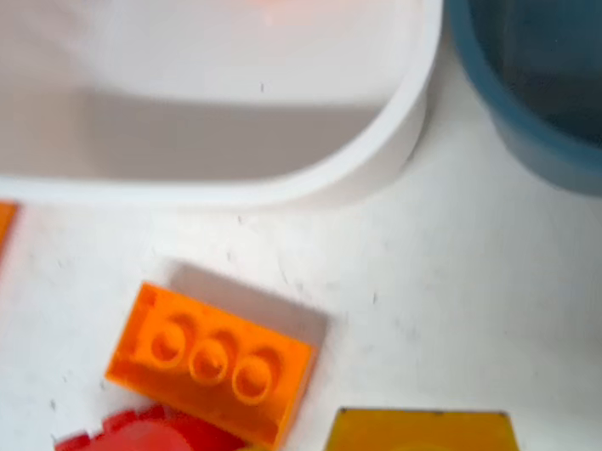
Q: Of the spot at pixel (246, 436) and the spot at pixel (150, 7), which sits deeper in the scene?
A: spot at pixel (150, 7)
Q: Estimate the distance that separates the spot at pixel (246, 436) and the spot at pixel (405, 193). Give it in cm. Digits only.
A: 9.1
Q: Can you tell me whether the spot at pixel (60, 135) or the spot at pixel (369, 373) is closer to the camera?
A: spot at pixel (369, 373)
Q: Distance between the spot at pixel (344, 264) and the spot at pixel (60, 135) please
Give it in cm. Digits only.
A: 11.7
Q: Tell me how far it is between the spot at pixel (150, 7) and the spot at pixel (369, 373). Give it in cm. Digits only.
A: 16.3
